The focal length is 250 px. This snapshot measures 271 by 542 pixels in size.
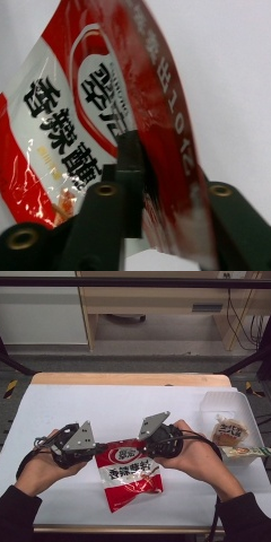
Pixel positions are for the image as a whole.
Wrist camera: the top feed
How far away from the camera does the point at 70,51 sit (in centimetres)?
14.6

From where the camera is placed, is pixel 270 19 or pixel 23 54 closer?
pixel 23 54

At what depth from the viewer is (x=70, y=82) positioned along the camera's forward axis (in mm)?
156

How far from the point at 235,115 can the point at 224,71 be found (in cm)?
6.0

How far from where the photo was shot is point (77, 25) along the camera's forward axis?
0.136 m

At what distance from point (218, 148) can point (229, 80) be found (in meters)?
0.093

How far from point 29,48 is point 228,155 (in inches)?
9.65

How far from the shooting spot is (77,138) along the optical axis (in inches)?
6.44

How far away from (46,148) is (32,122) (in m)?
0.022

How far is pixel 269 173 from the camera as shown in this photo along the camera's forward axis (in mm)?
278

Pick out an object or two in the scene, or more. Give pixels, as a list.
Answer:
- red film (160,130)

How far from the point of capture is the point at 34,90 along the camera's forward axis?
0.173 metres

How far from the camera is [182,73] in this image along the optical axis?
0.965ft

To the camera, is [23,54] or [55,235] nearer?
[55,235]

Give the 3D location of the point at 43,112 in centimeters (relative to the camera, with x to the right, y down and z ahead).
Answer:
(-6.6, -1.7, 17.3)

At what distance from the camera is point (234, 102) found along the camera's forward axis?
0.979ft

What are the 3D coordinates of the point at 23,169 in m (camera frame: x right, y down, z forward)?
(-0.086, 0.026, 0.184)

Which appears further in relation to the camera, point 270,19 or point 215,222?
point 270,19
